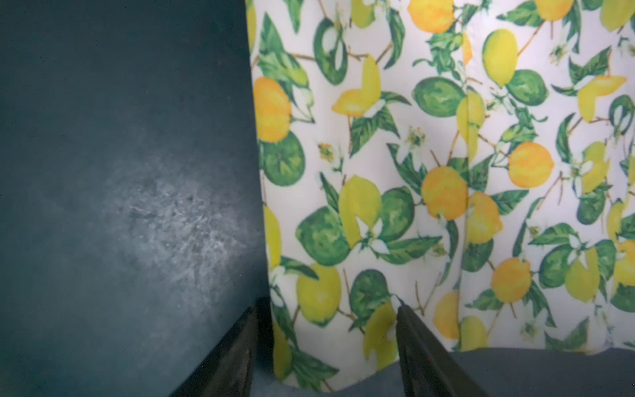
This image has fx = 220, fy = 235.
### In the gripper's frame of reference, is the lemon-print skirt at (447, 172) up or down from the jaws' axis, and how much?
The gripper should go 48 mm up.

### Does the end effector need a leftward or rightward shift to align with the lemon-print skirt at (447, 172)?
The answer is right.

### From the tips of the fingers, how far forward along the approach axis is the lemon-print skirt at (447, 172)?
Approx. 36 mm.

